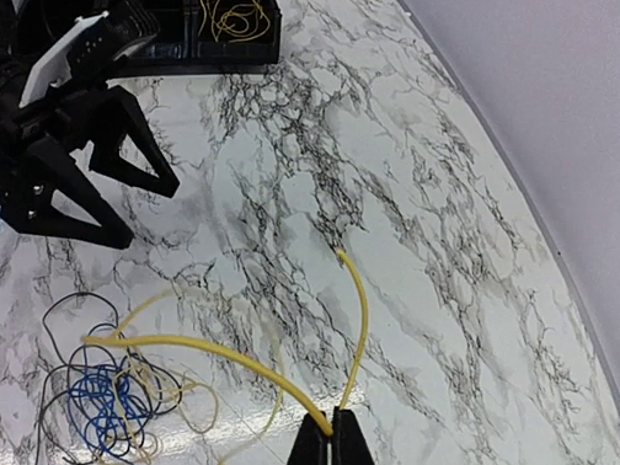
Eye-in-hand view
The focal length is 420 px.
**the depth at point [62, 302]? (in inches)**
13.9 in

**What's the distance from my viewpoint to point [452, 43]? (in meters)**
0.698 m

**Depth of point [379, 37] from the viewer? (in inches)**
26.9 in

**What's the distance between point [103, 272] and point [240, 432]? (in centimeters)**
19.7 cm

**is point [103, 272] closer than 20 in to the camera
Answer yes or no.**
yes

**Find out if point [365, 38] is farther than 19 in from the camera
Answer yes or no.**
yes

